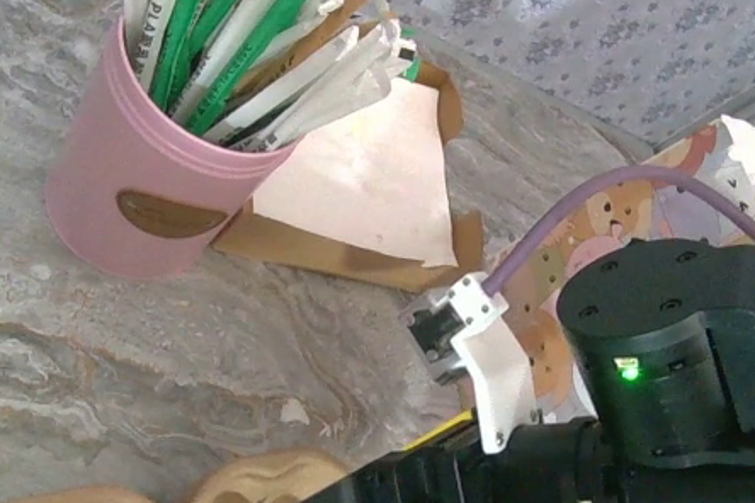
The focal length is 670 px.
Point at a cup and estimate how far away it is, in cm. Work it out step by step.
Pixel: (141, 192)
Edge pixels: (74, 121), (221, 228)
Apparent span = sqrt((221 - 74)**2 + (228 - 121)**2) = 182 px
True span ~ 9.2 cm
Distance = focal length * true span / apparent span = 670 * 9.2 / 182 = 33.9 cm
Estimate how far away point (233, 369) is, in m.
0.441
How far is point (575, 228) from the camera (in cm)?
46.6
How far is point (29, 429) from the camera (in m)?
0.357
